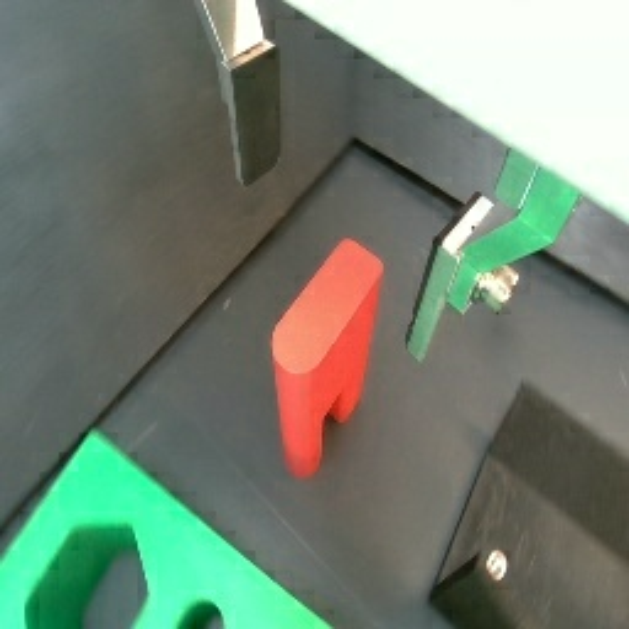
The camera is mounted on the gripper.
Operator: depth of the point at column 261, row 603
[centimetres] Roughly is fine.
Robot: 17
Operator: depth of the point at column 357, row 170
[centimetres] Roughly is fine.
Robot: 37
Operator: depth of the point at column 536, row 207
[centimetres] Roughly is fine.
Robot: 9
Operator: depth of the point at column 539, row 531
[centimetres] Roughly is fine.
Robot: 22
